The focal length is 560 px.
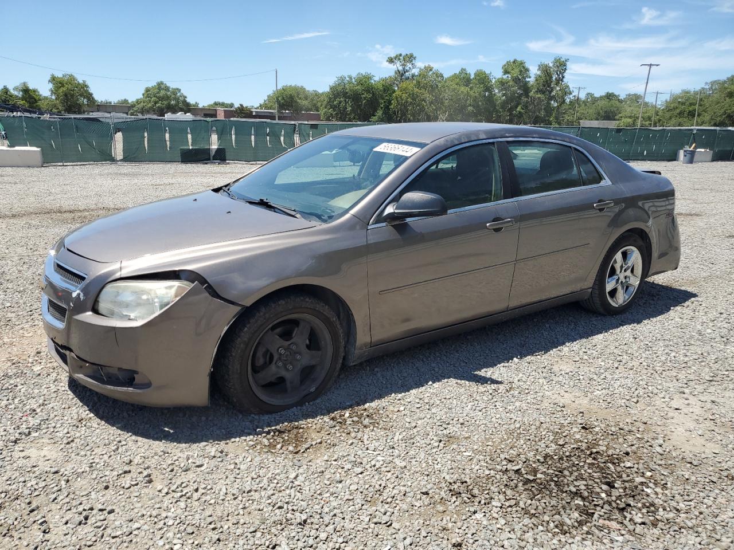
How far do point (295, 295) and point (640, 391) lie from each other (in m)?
2.42

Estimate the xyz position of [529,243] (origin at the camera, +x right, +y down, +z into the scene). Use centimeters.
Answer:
(122, -24, 419)

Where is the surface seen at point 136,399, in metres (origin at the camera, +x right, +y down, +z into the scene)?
(-1.24, 0.67, 3.00)

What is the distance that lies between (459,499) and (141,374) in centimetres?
175

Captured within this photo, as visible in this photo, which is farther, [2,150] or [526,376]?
[2,150]

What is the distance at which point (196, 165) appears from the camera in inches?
941

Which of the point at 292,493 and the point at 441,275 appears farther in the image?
the point at 441,275

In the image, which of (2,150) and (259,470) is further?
(2,150)

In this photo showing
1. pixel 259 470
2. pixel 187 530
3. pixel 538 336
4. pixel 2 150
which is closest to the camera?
pixel 187 530

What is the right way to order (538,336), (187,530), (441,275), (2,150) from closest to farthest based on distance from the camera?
(187,530) < (441,275) < (538,336) < (2,150)

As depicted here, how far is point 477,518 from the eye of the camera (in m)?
2.52

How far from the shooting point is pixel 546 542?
93.8 inches

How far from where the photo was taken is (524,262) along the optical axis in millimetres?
4207

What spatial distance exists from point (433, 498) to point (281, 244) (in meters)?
1.57

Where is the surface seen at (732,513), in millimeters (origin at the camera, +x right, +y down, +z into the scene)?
(1698, 1107, 2584)

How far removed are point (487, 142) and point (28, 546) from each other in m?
3.62

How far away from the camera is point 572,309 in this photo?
210 inches

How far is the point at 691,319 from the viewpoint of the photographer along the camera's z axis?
5.11m

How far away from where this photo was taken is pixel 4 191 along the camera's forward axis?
13.6m

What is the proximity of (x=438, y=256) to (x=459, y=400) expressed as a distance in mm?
943

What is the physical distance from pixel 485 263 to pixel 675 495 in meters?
1.84

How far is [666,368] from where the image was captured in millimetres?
4109

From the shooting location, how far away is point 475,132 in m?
4.14
